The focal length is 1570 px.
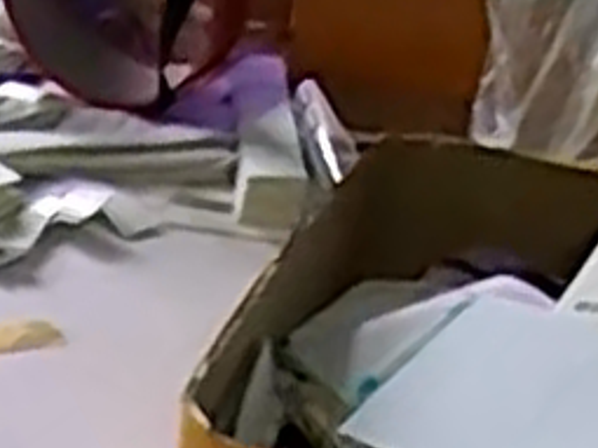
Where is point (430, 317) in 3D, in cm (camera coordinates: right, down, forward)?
(6.2, 4.5, 76.5)

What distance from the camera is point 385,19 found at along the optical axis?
103.7cm

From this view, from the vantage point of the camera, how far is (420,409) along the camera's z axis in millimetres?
712

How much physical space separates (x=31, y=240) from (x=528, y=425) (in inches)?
12.86

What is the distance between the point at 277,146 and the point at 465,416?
1.088 feet

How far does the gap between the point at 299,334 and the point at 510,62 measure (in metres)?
0.32

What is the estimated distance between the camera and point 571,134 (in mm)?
974

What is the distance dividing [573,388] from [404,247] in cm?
19.7

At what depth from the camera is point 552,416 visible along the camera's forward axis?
2.309 feet

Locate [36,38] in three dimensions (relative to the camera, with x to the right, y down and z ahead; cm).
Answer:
(-17.9, -12.7, 106.3)

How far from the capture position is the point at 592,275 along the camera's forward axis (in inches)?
31.17

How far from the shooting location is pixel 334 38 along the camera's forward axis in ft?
3.49

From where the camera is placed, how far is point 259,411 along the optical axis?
0.70m

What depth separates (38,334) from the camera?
0.82 metres

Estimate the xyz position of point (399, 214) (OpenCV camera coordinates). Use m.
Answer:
(0.055, -0.005, 0.883)

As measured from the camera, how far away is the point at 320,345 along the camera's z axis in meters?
0.76

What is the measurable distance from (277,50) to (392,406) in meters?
0.47
